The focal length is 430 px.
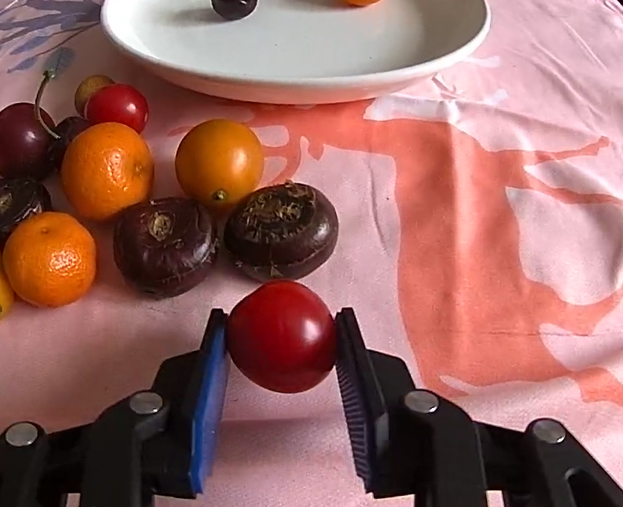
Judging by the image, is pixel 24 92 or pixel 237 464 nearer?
pixel 237 464

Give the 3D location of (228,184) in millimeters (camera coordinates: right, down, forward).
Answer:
(-31, -26, 156)

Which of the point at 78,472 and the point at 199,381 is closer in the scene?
the point at 78,472

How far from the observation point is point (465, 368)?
0.141 m

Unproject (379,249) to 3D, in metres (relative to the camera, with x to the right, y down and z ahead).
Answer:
(0.027, -0.001, 0.168)

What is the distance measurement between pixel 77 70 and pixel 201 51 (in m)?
0.090

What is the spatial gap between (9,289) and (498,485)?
16.9 cm

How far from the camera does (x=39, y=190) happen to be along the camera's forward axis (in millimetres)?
160

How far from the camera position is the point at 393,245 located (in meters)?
0.169

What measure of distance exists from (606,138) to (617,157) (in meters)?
0.016

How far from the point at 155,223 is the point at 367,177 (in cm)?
9.3

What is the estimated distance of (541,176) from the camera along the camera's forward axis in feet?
0.619

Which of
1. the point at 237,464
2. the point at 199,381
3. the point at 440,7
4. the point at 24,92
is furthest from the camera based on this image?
the point at 440,7

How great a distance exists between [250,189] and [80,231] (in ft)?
0.222

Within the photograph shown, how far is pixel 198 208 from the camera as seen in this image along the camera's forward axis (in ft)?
0.509

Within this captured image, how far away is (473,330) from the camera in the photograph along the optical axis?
0.149m

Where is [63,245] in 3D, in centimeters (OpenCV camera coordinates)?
(-8.8, -0.1, 13.5)

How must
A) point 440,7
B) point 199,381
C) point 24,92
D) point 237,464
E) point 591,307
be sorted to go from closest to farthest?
point 199,381 < point 237,464 < point 591,307 < point 24,92 < point 440,7

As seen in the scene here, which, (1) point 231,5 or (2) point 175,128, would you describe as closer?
(2) point 175,128

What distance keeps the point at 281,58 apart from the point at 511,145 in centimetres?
13.6

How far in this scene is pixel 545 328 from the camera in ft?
0.485

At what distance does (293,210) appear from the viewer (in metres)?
0.150

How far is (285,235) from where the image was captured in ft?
0.476
